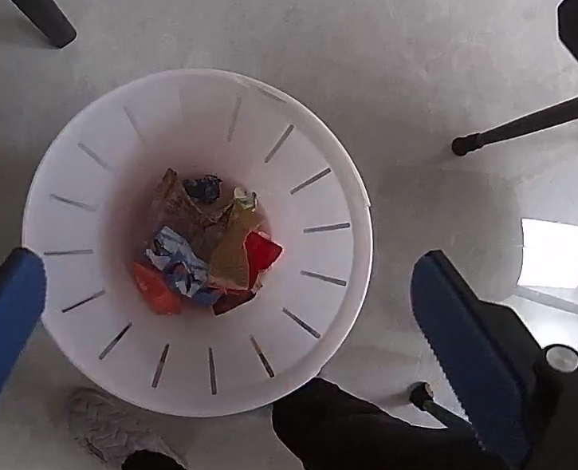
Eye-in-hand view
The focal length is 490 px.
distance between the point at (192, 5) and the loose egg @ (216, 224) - Loose egg not visible.
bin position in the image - (76, 169)
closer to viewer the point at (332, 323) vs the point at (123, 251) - The point at (332, 323).
